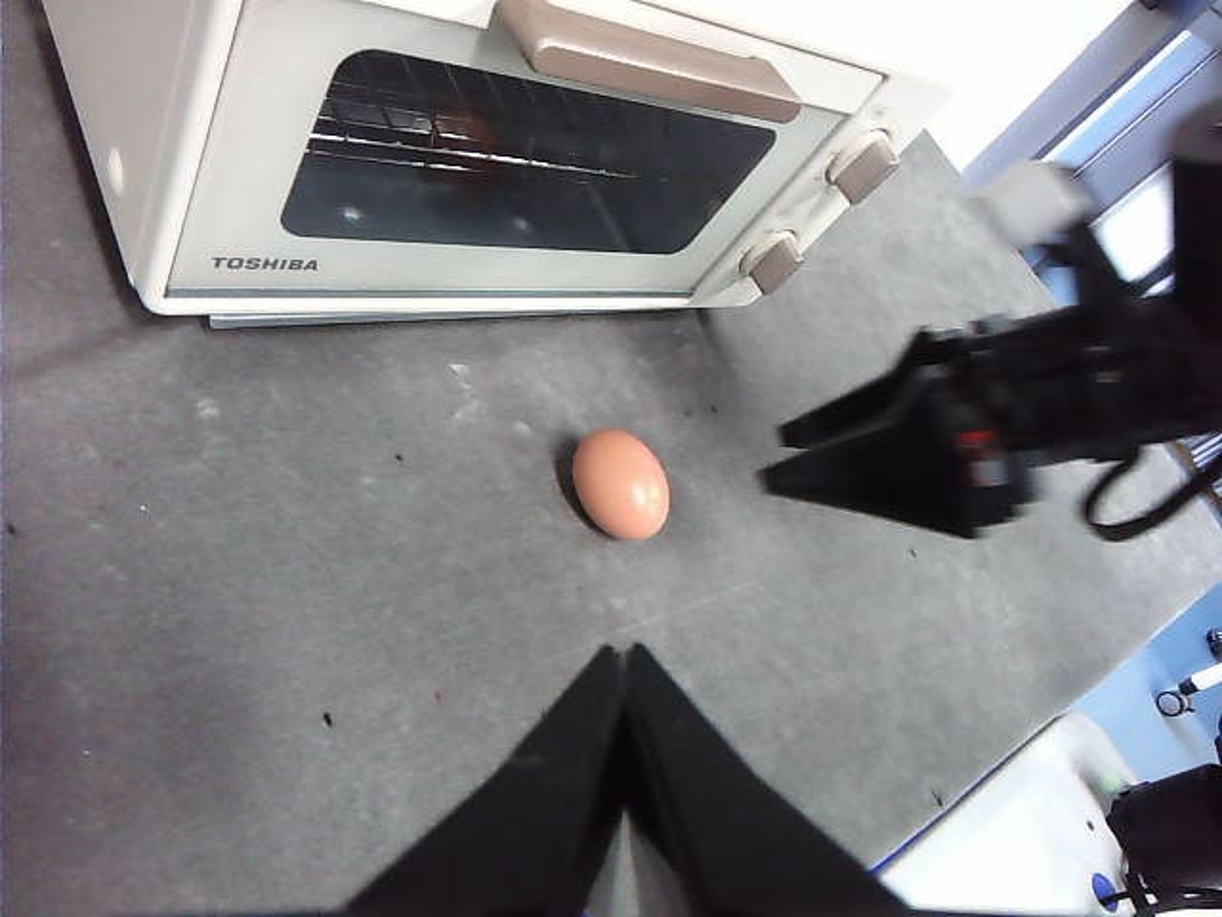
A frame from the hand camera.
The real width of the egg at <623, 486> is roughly five centimetres.
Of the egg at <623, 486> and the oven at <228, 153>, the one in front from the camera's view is the oven.
